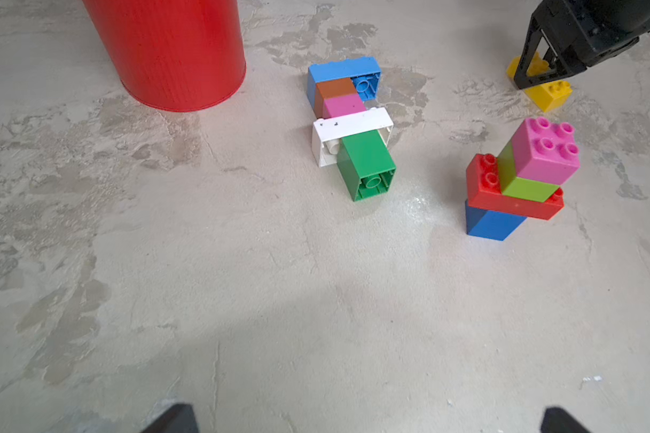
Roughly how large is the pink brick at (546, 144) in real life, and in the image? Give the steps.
Actual size ≈ 3.7 cm
Edges: (539, 181), (551, 122)
Size in pixels = √((551 - 539)² + (181 - 122)²) = 60 px
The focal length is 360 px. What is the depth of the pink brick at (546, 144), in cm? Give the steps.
Depth = focal length · actual size / size in pixels = 360 · 3.7 / 60 = 22.2 cm
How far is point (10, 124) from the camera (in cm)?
27.5
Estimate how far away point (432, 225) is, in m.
0.29
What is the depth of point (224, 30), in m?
0.28
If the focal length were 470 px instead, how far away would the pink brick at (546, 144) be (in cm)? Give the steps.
Depth = focal length · actual size / size in pixels = 470 · 3.7 / 60 = 29.0 cm
